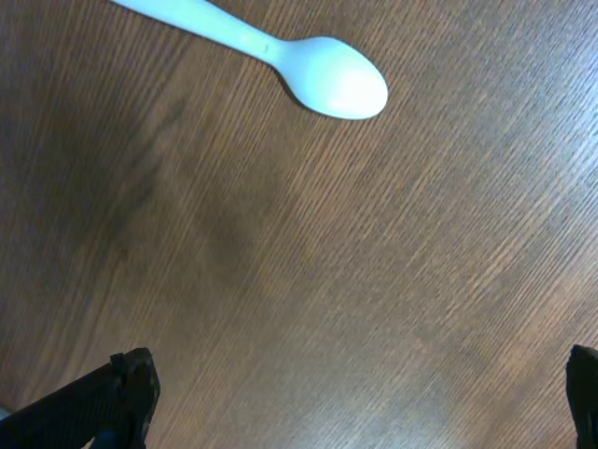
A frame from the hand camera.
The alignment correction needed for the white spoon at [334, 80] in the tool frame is 1 centimeter to the left and 5 centimeters up.
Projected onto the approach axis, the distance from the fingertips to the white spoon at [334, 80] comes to 13 centimeters.
